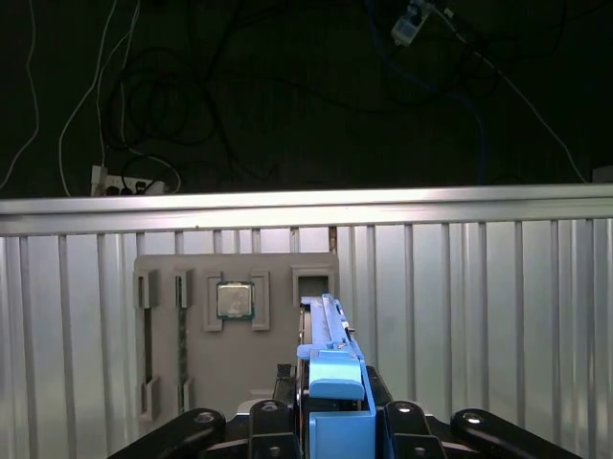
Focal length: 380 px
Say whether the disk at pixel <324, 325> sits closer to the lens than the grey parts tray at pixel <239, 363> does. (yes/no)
Yes
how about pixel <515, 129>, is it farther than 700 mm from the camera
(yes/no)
Yes
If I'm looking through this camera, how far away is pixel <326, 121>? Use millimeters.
1225 mm
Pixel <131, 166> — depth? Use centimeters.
120.9 cm
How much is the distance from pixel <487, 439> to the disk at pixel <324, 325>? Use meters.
0.095 m
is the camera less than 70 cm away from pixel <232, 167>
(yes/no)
No
